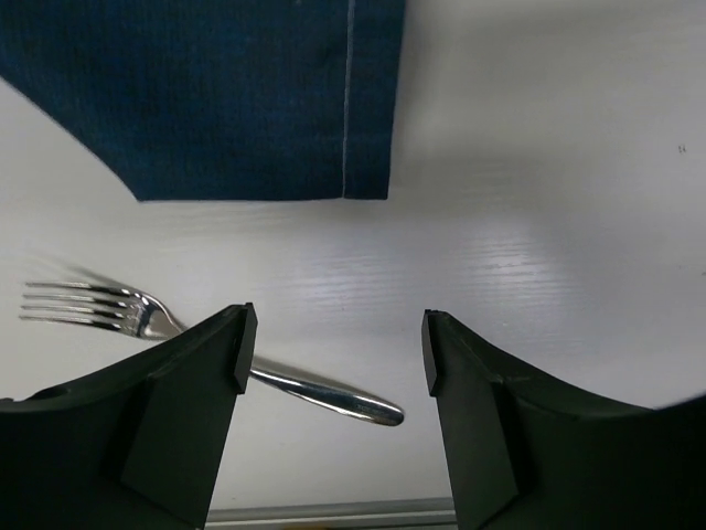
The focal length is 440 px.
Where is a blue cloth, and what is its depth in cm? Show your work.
Pixel: (224, 99)
Edge pixels: (31, 99), (394, 99)
Apparent size = 394 − 31 = 363 px
True size ≈ 12.0 cm
Depth = focal length × true size ÷ apparent size = 440 × 12.0 ÷ 363 = 14.5 cm
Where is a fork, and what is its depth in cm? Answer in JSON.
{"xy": [124, 309], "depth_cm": 21.6}
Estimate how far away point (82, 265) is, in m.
0.21
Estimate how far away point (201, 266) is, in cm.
20.6
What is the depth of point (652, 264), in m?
0.20
